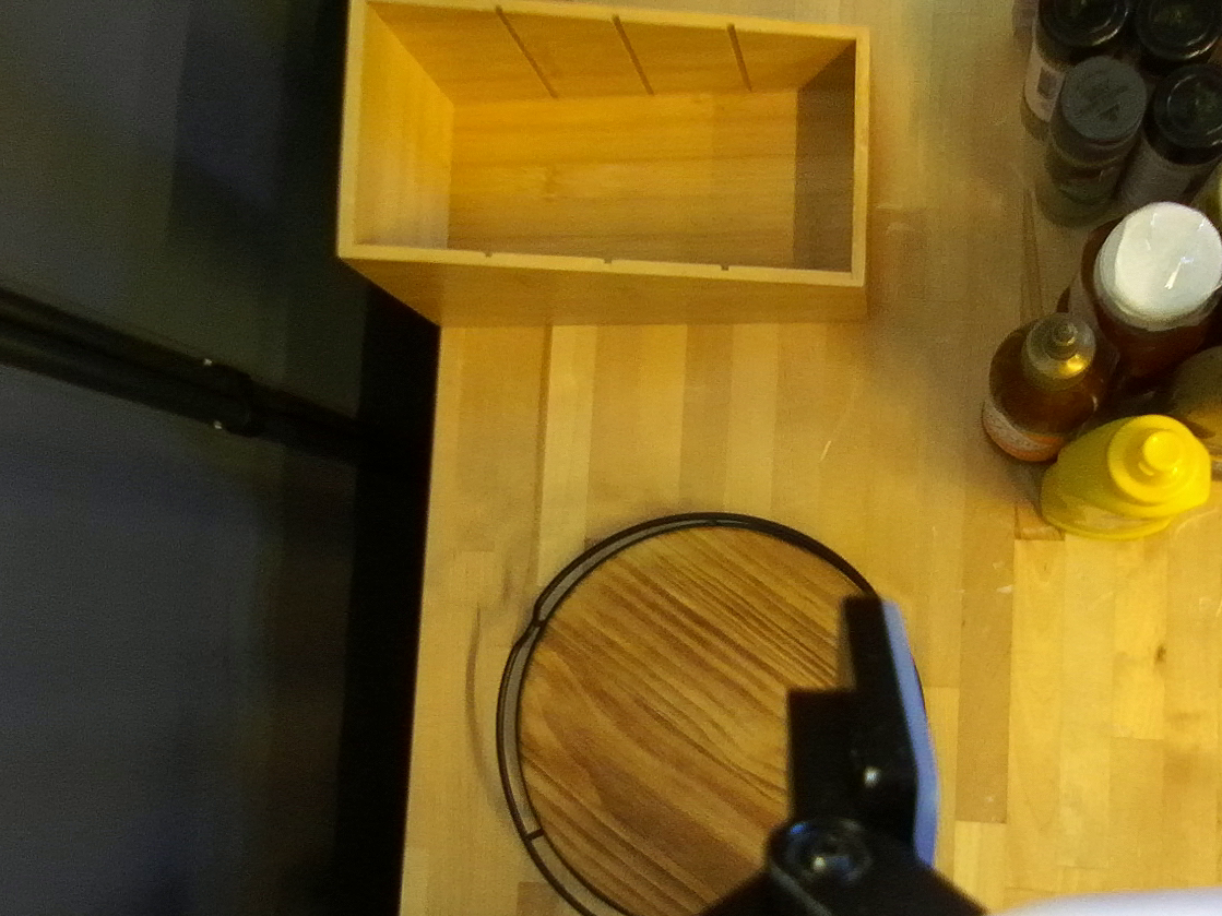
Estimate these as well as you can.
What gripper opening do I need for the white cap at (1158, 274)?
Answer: 5 cm
